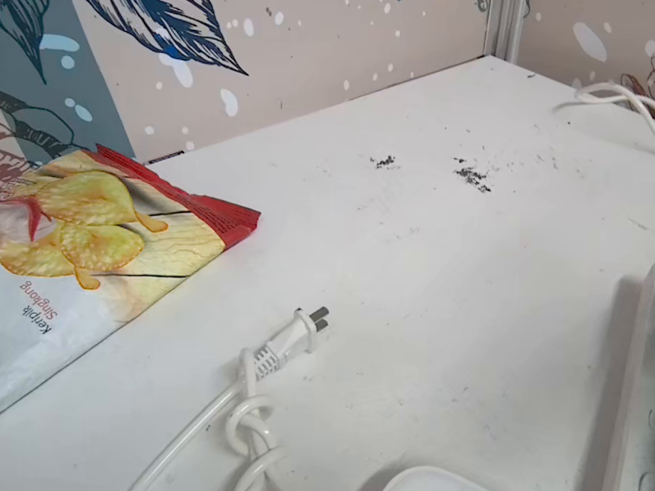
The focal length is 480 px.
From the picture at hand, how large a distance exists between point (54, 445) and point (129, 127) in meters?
0.330

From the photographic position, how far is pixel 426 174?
19.27 inches

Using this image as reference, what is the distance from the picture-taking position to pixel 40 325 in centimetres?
31.8

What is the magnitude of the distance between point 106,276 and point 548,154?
43.6cm

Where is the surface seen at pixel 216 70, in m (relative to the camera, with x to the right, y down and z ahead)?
(-0.112, -0.171, 0.564)

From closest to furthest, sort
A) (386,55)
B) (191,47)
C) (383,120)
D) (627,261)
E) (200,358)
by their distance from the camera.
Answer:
(200,358)
(627,261)
(191,47)
(383,120)
(386,55)

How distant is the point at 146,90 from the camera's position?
532 millimetres

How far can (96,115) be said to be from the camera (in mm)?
514

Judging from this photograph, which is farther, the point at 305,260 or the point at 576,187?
the point at 576,187

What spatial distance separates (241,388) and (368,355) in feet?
0.268

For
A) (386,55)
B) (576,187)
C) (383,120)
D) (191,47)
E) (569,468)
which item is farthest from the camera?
(386,55)

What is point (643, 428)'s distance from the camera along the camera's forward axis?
0.735ft

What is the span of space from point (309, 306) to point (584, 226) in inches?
10.10

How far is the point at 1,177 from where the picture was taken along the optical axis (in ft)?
1.606

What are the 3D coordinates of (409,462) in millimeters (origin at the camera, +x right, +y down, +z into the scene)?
(46, 113, 254)

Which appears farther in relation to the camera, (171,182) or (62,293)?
(171,182)

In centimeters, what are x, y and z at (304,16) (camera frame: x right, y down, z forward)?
(-2.0, -24.4, 59.8)

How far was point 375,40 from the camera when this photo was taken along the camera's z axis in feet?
2.179

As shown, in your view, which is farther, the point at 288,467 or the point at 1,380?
the point at 1,380

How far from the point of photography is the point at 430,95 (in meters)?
0.641

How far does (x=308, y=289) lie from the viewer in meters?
0.369

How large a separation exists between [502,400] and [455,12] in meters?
0.606

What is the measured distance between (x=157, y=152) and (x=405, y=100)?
0.298 meters
